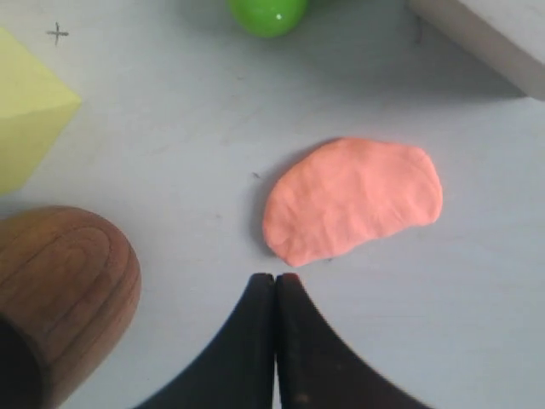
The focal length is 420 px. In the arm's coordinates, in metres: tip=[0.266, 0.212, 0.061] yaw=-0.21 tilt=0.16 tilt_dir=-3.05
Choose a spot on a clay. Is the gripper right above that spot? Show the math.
Clay: at (358, 191)
Going straight down, the gripper lands at: (297, 207)
Offset right in the image ≈ 0.025 m
Offset up in the image ≈ 0.009 m
Image right, in the arm's axes = (cos(yaw), sin(yaw)) = (cos(-0.21), sin(-0.21)) = (0.978, -0.208)
Image up, in the arm's axes = (-sin(yaw), cos(yaw)) = (0.208, 0.978)
Move = offset right × image right + offset up × image up = 0.025 × (0.978, -0.208) + 0.009 × (0.208, 0.978) = (0.026, 0.004) m
New position = tip + move = (0.266, 0.212) + (0.026, 0.004) = (0.292, 0.216) m
Length of the move = √(0.026² + 0.004²) = 0.026 m
Lined up (within 0.02 m)? 0.026 ≥ 0.02, so no
